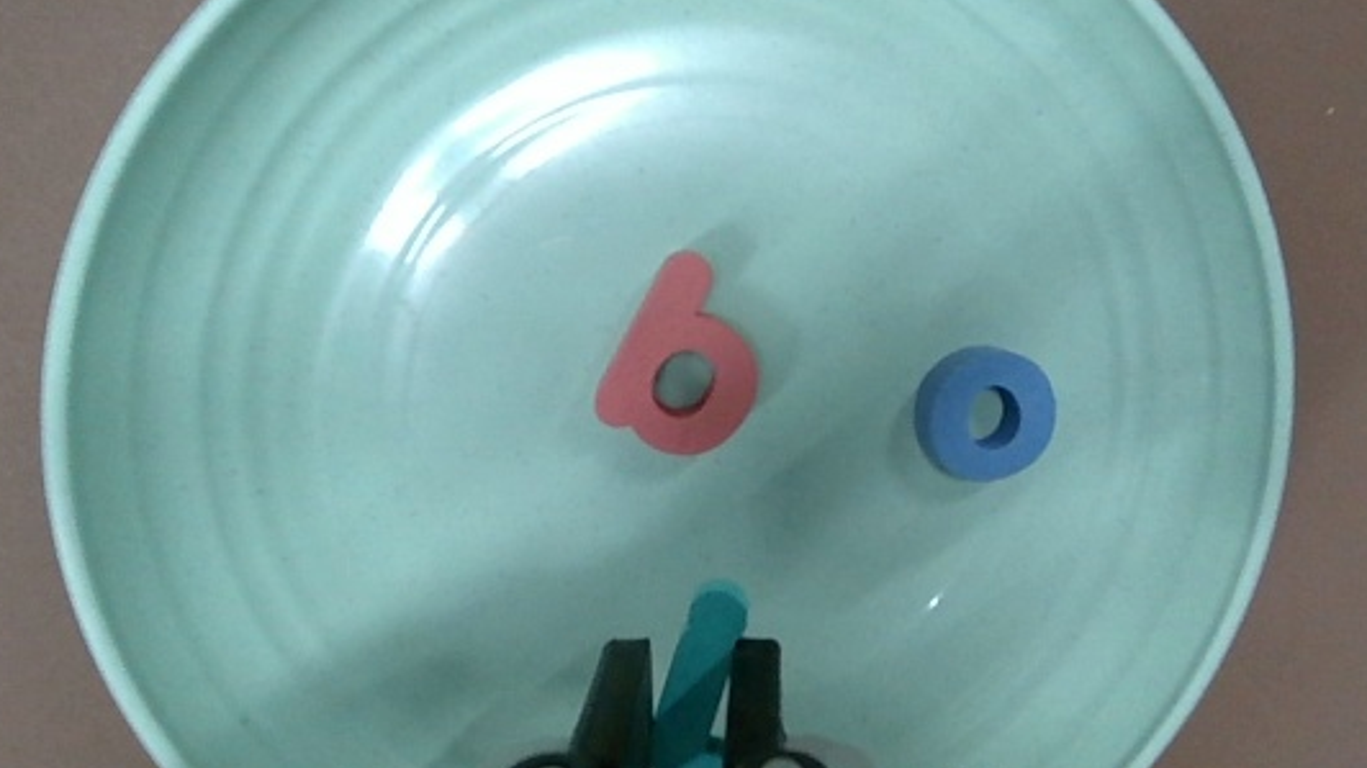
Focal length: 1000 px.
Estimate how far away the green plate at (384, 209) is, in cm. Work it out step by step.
True size ≈ 19.1 cm
Opposite edges: (52, 313), (1288, 309)
Size in pixels = √((1288 − 52)² + (313 − 309)²) = 1236 px
Distance from the camera = focal length × true size ÷ size in pixels = 1000 × 19.1 ÷ 1236 = 15.5 cm
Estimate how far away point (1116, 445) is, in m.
0.185
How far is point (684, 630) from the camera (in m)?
0.164
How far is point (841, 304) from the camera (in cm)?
17.8
